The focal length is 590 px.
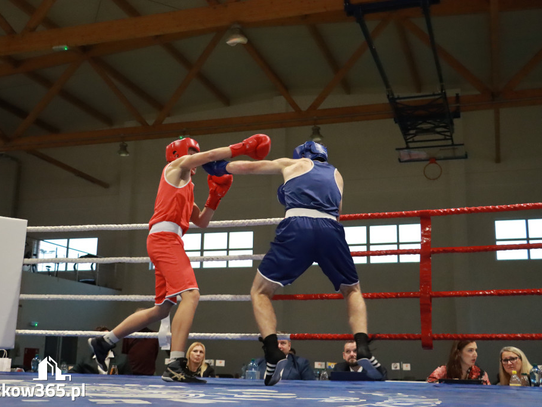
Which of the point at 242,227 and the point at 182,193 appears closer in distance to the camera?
the point at 182,193

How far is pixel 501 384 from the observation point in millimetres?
3579

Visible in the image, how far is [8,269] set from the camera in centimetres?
343

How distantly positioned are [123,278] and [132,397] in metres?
11.6

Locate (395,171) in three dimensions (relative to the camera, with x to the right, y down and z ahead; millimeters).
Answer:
(2466, -631, 11645)

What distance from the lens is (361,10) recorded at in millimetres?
5788

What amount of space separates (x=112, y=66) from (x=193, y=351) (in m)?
7.22

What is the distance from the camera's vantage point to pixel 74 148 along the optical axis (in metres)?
13.8

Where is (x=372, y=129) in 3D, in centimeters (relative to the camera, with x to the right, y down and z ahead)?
(207, -149, 1192)

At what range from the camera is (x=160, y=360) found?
40.0 feet

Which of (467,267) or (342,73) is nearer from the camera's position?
(342,73)

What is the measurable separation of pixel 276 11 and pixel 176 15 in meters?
1.21

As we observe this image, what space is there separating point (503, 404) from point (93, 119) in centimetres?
1246

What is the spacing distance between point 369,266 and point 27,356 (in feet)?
21.5

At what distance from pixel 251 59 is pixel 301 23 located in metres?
2.54

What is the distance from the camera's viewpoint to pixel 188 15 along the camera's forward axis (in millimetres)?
6873

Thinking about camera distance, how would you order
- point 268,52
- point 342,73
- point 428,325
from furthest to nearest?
point 268,52
point 342,73
point 428,325

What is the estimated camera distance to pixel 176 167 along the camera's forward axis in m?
2.99

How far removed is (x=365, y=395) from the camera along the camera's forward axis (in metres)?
2.19

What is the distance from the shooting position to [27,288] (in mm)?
10307

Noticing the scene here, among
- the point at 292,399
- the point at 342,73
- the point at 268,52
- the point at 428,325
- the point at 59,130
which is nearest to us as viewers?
the point at 292,399

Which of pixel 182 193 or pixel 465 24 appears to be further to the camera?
pixel 465 24

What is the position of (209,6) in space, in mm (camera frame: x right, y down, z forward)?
(-730, -2342, 6948)
